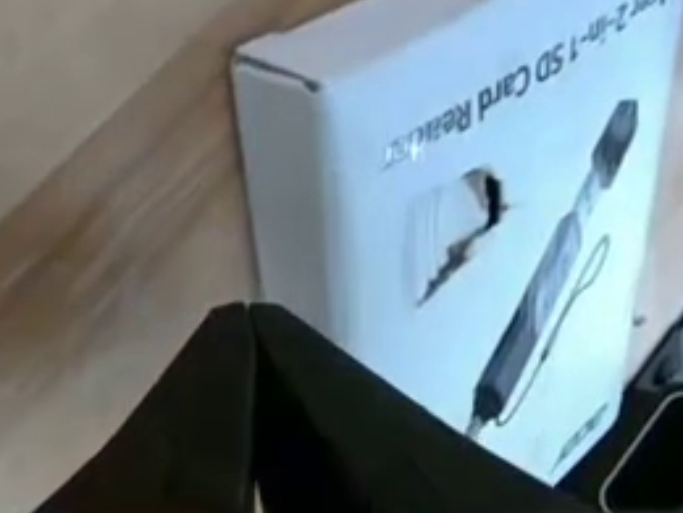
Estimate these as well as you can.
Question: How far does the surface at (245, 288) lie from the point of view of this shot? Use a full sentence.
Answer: Relative to the camera, the surface at (245, 288) sits at a depth of 11.7 cm.

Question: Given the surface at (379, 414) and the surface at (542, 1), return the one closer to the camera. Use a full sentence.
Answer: Out of the surface at (379, 414) and the surface at (542, 1), closest to the camera is the surface at (379, 414).

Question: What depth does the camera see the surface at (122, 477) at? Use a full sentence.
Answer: Seen from the camera, the surface at (122, 477) lies at a depth of 6.4 cm.

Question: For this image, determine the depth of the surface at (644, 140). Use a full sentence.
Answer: The surface at (644, 140) appears at a camera distance of 16.4 cm.

